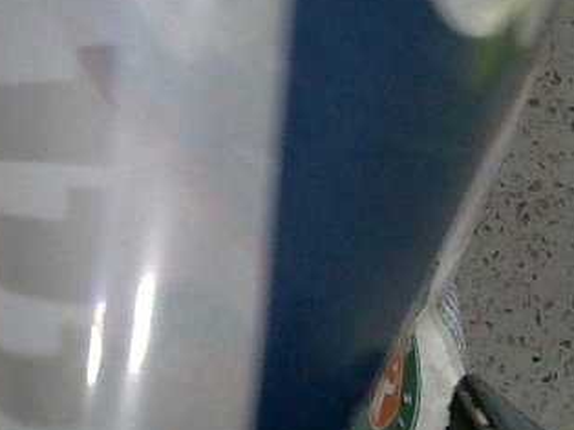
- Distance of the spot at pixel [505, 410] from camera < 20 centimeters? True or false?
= true
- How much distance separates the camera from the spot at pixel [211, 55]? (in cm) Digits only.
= 6.2
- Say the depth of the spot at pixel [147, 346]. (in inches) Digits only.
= 2.5
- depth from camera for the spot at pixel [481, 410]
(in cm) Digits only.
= 9.4
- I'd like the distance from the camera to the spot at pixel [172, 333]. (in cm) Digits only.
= 6.3
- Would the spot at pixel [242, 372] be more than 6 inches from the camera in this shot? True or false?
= false
